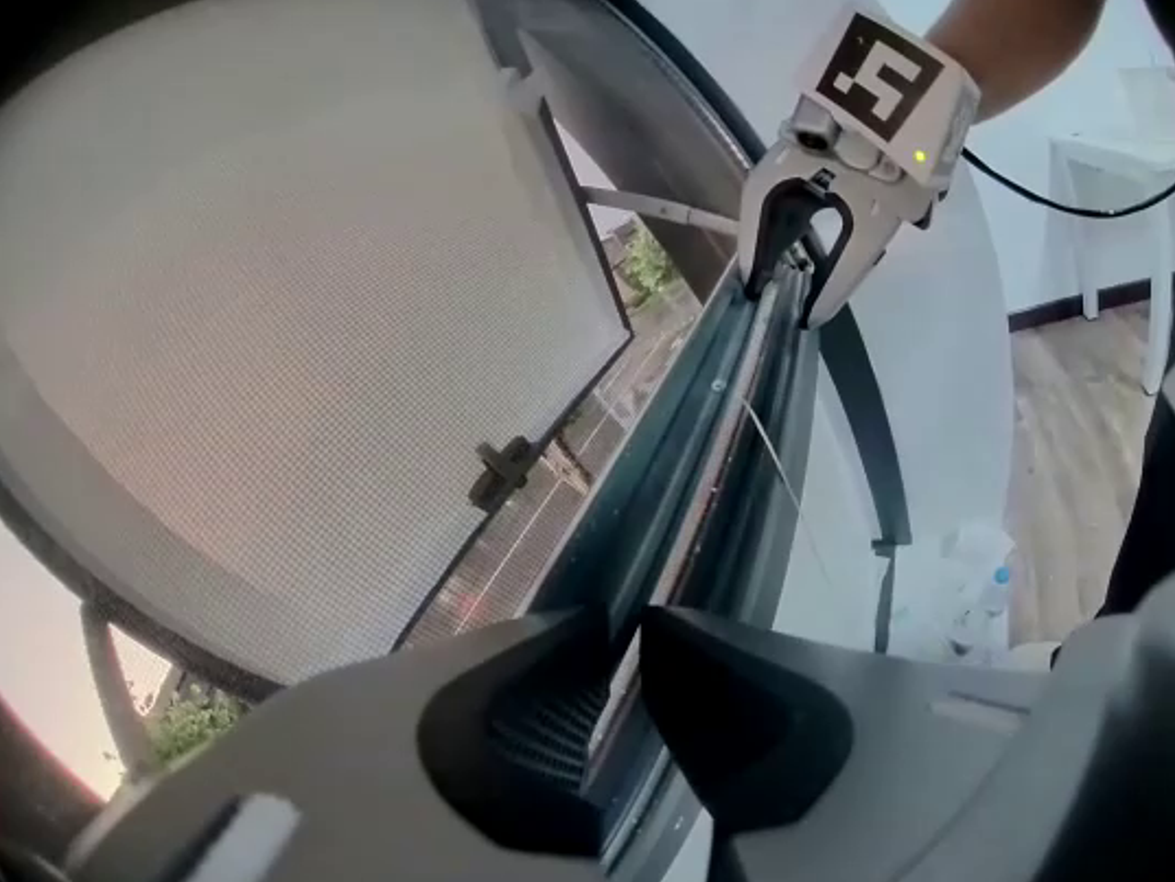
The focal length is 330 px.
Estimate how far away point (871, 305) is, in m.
0.45
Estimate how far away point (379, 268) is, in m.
0.30
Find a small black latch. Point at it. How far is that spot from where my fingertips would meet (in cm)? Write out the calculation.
Where the fingertips would meet: pixel (644, 601), depth ≈ 11.0 cm
Small black latch: pixel (504, 469), depth ≈ 45.5 cm
Ahead = object depth − fingertip depth = 45.5 − 11.0 = 34.5 cm
Right of the fingertips ≈ -17.5 cm
Down from the fingertips ≈ -2.5 cm
Distance = √(ahead² + right² + down²) = √(34.5² + (-17.5)² + (-2.5)²) = 38.8 cm
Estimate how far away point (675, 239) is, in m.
0.54
